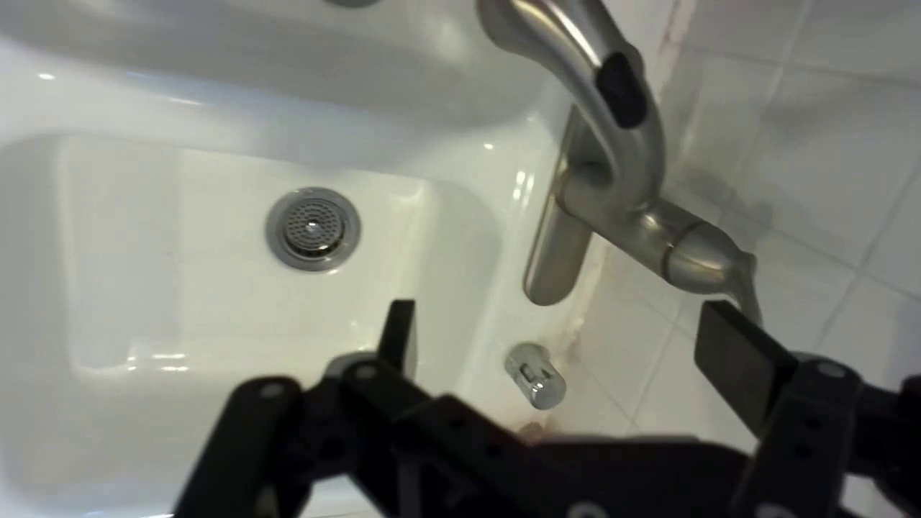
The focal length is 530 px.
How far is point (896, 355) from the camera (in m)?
0.314
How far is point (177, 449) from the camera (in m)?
0.618
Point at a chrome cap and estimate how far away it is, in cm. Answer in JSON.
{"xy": [537, 377], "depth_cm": 53.4}
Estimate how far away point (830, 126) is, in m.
0.358
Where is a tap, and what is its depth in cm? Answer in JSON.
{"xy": [643, 169], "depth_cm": 30.6}
